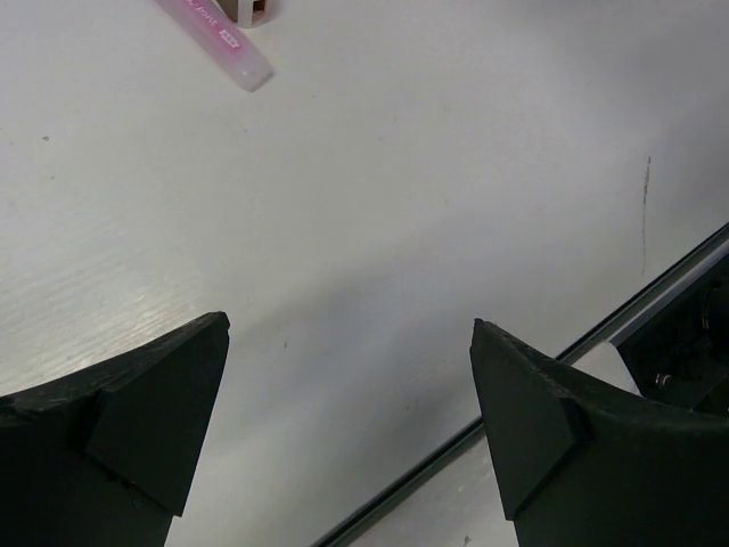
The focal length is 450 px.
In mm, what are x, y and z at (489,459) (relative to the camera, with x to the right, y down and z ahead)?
(82, 120, 293)

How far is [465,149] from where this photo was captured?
1.046ft

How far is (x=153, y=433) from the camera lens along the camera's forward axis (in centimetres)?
9.9

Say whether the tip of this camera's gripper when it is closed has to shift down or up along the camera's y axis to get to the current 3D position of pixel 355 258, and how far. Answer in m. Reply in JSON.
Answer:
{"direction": "up", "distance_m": 0.029}

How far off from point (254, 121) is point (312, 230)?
0.078 metres

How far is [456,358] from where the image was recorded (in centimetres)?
29.9

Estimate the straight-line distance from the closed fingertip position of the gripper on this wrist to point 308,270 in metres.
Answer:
0.134

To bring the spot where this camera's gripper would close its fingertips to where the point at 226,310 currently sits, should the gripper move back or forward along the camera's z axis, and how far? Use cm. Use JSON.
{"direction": "forward", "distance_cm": 11.3}

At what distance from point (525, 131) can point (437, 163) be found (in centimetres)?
8.0

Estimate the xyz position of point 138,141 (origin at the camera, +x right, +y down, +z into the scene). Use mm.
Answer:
(-132, -79, 260)

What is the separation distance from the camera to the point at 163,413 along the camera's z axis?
0.105 metres

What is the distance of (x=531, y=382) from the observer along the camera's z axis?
9.4 centimetres

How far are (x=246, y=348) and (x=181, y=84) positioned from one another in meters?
0.164

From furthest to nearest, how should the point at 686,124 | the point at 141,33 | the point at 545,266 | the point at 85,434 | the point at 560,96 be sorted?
the point at 686,124
the point at 560,96
the point at 545,266
the point at 141,33
the point at 85,434

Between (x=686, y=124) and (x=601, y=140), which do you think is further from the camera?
(x=686, y=124)

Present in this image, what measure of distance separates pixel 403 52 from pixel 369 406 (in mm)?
243

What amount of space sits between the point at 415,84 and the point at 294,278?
0.162 metres

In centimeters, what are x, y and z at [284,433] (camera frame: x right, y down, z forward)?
(-4.7, 9.2, 26.4)

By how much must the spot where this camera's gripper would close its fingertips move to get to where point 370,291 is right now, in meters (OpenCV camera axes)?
(0.010, -0.008, 0.139)

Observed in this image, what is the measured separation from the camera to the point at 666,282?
0.356 meters

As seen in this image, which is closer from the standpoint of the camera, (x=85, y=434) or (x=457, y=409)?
(x=85, y=434)

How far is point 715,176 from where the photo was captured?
0.385 meters

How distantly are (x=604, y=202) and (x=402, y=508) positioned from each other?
0.270 metres

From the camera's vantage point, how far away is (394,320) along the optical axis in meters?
0.290

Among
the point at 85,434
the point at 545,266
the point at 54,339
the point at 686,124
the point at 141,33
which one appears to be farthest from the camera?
the point at 686,124

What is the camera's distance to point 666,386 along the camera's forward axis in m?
0.333

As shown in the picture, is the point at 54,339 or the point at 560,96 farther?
the point at 560,96
